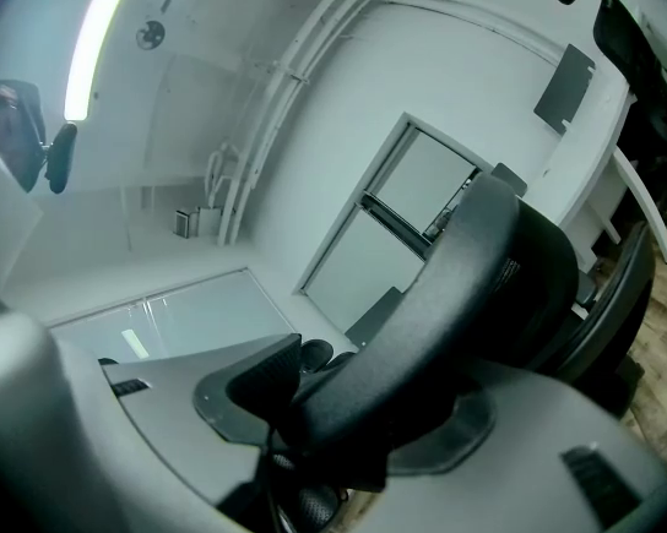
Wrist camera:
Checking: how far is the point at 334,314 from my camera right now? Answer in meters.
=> Close to 2.070 meters.
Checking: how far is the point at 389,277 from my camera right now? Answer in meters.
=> Close to 1.589 meters.
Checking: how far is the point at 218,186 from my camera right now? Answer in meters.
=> Close to 1.716 meters.
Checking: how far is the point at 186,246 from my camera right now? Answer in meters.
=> Close to 1.880 meters.
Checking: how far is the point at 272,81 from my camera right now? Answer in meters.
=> Close to 1.069 meters.
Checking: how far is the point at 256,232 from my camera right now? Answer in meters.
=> Close to 2.308 meters.
